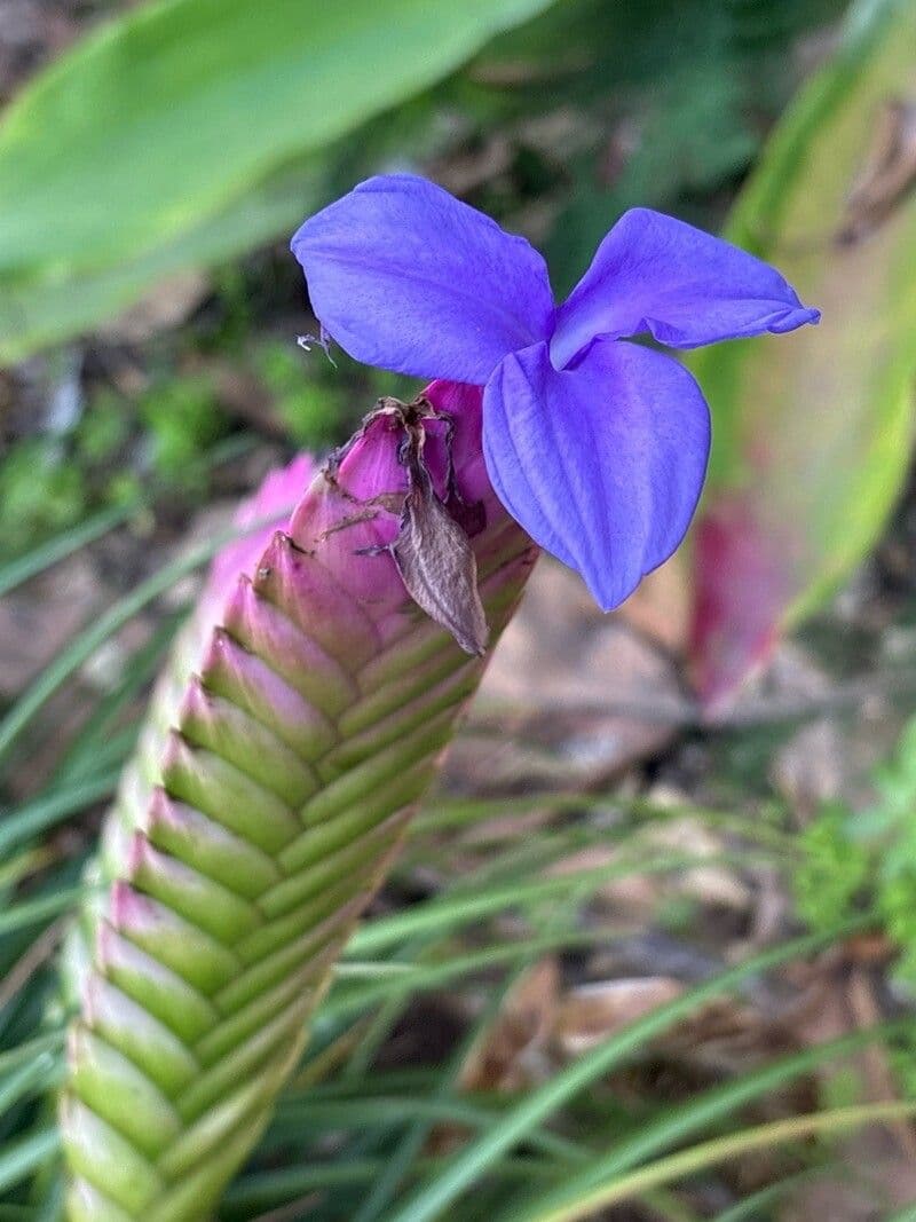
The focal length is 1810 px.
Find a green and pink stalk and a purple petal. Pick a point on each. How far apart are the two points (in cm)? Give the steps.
Green and pink stalk: pixel (261, 817), depth ≈ 22.1 cm
Purple petal: pixel (673, 289), depth ≈ 17.5 cm
Offset in the image plane ≈ 7.2 cm
Depth offset = 22.1 - 17.5 = 4.6 cm
Total distance = sqrt(offset in the image plane^2 + depth offset^2) = sqrt(7.2^2 + 4.6^2) = 8.5 cm
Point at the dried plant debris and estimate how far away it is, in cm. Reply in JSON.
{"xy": [432, 526], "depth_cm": 18.0}
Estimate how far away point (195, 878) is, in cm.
23.1
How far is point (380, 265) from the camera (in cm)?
17.1
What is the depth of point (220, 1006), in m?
0.246
